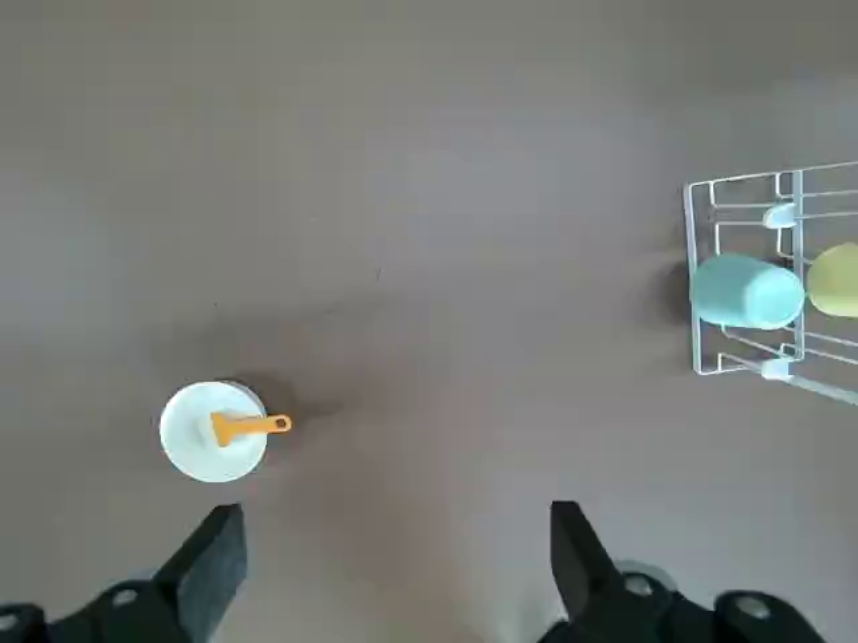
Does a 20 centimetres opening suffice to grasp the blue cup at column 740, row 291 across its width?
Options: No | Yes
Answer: Yes
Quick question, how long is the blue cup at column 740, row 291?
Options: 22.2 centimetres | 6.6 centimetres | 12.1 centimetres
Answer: 12.1 centimetres
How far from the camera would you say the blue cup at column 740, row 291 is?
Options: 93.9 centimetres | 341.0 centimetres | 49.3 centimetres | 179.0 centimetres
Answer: 49.3 centimetres
